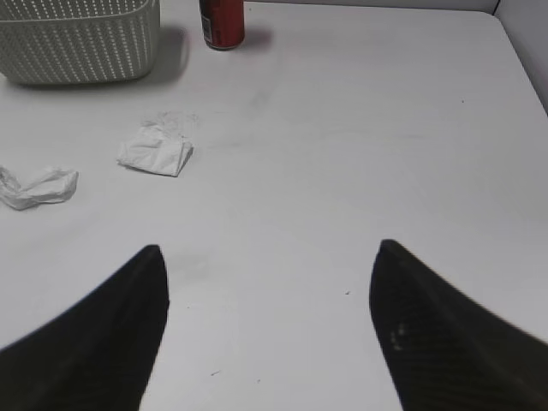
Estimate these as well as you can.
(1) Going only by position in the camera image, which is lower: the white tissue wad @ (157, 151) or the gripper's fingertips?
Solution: the gripper's fingertips
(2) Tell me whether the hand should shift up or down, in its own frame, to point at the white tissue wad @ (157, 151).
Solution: down
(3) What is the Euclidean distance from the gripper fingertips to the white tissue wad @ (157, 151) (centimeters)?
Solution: 33.2
